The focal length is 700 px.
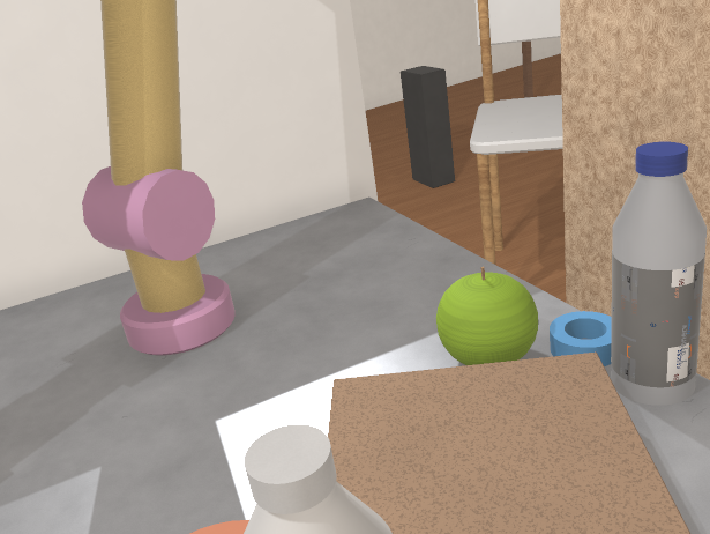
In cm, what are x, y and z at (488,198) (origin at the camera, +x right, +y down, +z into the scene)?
(32.6, -16.7, 170.1)

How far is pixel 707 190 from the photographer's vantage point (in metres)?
0.884

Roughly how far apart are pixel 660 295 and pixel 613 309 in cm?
4.1

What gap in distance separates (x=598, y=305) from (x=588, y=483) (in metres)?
0.824

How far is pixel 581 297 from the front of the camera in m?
1.182

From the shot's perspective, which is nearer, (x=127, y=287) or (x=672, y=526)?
(x=672, y=526)

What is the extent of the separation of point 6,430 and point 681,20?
2.783 ft

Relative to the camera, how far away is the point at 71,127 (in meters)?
0.765

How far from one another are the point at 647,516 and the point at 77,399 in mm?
461

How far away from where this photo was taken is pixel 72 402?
59.9 centimetres

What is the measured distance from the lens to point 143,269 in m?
0.633

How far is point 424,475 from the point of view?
15.57 inches

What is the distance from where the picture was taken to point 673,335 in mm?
462

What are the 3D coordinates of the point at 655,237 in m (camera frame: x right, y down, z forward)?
(0.188, -0.018, 0.437)

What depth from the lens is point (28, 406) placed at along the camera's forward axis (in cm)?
60.4

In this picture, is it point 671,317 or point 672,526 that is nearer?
point 672,526

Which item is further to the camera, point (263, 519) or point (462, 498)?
point (462, 498)

